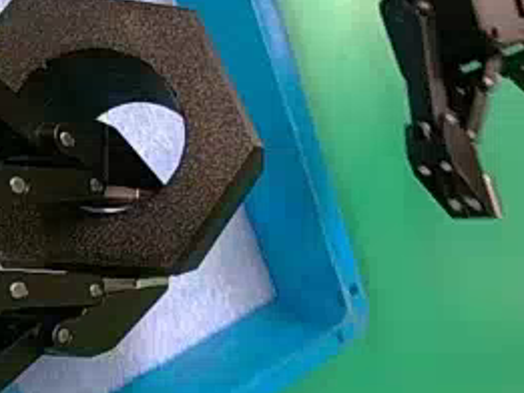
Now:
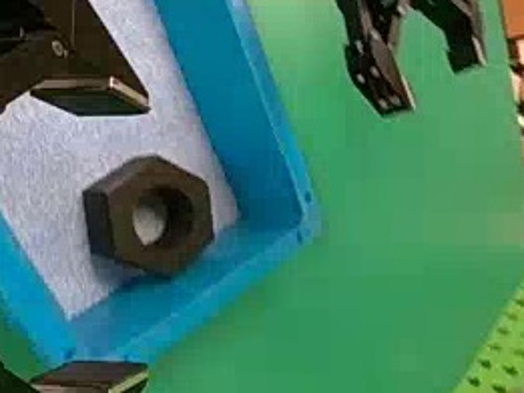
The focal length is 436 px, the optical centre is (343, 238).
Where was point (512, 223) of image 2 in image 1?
out of view
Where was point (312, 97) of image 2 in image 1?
[369, 161]
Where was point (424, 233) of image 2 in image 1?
[490, 312]
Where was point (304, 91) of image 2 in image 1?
[360, 155]
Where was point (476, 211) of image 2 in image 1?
out of view
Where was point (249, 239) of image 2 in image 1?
[280, 335]
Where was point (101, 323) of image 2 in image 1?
out of view
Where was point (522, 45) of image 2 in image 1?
out of view
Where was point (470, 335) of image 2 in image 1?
out of view
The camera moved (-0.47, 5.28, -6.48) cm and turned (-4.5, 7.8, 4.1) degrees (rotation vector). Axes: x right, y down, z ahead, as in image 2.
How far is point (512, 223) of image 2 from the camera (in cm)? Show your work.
In image 1: out of view, so can't triangulate
Depth: about 96.8 cm
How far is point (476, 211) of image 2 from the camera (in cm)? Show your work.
In image 1: out of view, so can't triangulate
Depth: about 83.9 cm
